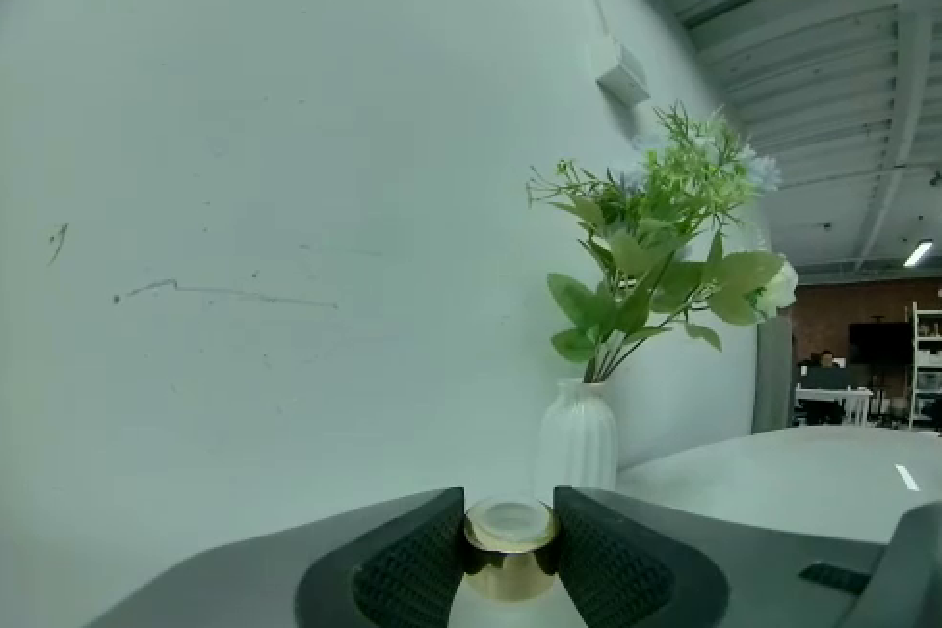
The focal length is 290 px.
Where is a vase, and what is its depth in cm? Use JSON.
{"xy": [576, 438], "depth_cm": 19.8}
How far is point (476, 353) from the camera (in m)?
0.23
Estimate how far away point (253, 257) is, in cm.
14.2
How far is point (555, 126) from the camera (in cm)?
28.9
